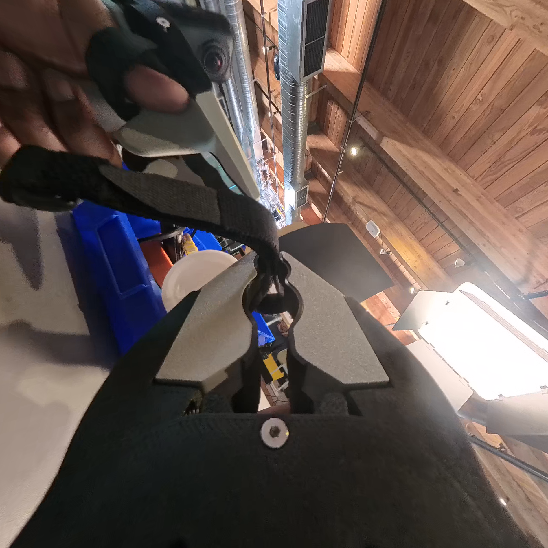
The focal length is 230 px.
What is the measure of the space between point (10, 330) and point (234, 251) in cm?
157.4

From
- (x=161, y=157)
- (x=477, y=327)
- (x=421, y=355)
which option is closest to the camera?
(x=161, y=157)

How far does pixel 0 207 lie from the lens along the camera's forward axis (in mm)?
162

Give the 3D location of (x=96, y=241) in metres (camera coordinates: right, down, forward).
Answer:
(-0.159, -0.029, 0.210)

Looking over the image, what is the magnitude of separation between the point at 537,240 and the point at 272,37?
184.60 inches

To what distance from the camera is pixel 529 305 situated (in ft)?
7.371

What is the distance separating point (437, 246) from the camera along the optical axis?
3.262m

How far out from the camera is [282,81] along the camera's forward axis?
9.590ft

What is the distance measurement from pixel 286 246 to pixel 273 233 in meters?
0.602

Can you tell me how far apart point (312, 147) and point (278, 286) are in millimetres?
4712

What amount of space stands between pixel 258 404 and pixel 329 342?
168 millimetres

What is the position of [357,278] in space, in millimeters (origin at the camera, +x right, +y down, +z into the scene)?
(250, 14, 696)

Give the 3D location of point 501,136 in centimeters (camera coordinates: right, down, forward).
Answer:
(196.0, -118.1, 198.1)

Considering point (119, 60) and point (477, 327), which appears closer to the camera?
point (119, 60)

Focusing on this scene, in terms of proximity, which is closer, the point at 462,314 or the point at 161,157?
the point at 161,157

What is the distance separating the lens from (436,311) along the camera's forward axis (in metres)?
0.563

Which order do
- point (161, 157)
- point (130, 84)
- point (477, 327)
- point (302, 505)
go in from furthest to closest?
point (477, 327) > point (161, 157) > point (130, 84) > point (302, 505)

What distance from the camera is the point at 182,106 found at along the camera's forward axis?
0.421 feet

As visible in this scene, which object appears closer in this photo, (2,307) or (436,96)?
(2,307)

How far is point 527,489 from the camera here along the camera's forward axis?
3619 millimetres

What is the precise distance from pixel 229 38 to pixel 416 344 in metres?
0.750

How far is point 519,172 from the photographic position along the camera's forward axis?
6.559 ft

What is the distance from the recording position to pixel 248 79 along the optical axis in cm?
458.9
